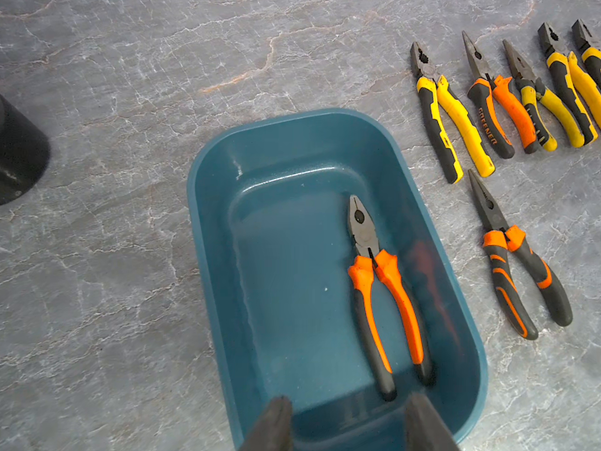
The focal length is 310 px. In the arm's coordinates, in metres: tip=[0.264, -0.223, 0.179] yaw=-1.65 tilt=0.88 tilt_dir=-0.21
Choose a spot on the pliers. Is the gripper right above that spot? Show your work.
Pliers: pixel (361, 226)
Going straight down, the gripper lands at: (311, 392)
Error right in the picture: about 0.041 m
Error up in the picture: about 0.132 m
Picture right, in the arm's axes = (cos(yaw), sin(yaw)) = (cos(-1.65), sin(-1.65)) = (-0.079, -0.997)
Picture up, in the arm's axes = (-sin(yaw), cos(yaw)) = (0.997, -0.079)
Move = error right * picture right + error up * picture up = 0.041 * (-0.079, -0.997) + 0.132 * (0.997, -0.079) = (0.128, -0.051) m
Goal = tip + move = (0.264, -0.223) + (0.128, -0.051) = (0.392, -0.274) m
Distance to move = sqrt(0.128^2 + (-0.051)^2) = 0.138 m
Lined up (within 0.02 m)? 0.138 >= 0.02, so no
